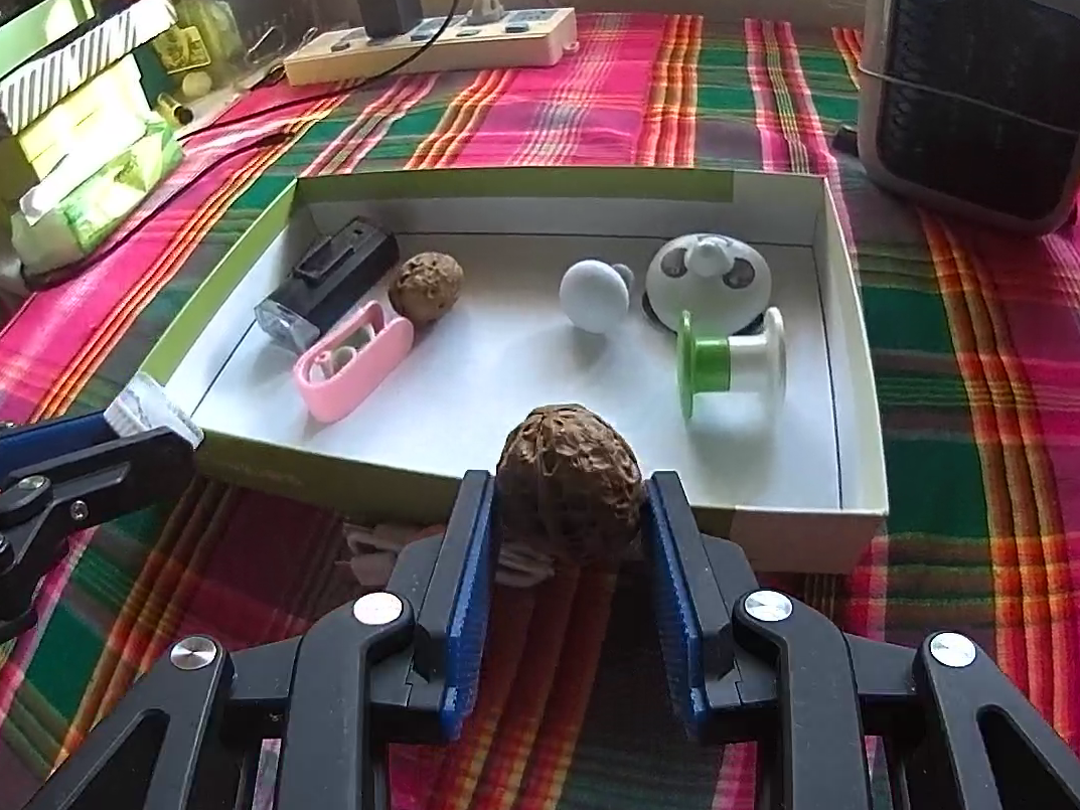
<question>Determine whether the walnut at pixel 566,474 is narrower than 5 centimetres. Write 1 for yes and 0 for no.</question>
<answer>1</answer>
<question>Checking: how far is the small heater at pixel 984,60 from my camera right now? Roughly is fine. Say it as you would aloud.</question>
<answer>nineteen centimetres</answer>
